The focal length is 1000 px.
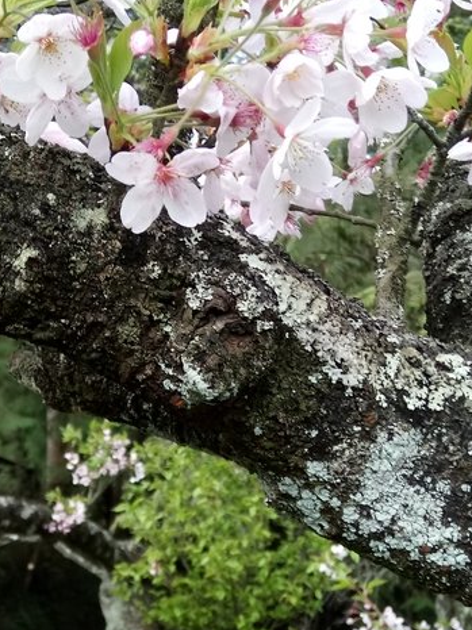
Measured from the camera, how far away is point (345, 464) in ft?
3.48

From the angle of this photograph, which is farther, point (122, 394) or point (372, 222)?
point (372, 222)

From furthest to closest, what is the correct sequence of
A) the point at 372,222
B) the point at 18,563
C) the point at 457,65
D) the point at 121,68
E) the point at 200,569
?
the point at 18,563, the point at 200,569, the point at 372,222, the point at 457,65, the point at 121,68

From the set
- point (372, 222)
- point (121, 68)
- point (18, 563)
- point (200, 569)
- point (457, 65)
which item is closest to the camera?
point (121, 68)

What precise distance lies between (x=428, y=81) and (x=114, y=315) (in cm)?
46

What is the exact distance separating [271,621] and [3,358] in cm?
429

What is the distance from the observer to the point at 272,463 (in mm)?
1066

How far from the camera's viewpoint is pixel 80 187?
3.38 ft

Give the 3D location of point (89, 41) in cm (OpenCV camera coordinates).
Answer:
(-13, -25, 93)

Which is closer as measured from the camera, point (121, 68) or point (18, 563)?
point (121, 68)

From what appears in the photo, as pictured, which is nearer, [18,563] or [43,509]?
[43,509]

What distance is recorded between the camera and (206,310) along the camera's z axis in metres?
1.02

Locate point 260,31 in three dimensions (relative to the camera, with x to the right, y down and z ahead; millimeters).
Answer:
(21, -265, 982)

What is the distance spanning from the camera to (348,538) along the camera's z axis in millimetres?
1084

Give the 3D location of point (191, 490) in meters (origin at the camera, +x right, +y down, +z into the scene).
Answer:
(-0.30, 1.17, 6.56)

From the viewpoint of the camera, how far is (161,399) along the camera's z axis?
1.03 meters

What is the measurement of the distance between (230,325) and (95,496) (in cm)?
650

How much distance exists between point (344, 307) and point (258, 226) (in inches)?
5.5

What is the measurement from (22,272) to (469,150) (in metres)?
0.62

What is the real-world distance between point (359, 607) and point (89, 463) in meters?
2.32

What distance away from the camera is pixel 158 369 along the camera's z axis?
39.8 inches

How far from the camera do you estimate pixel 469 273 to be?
1511 mm

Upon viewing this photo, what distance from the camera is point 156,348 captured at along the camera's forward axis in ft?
3.32
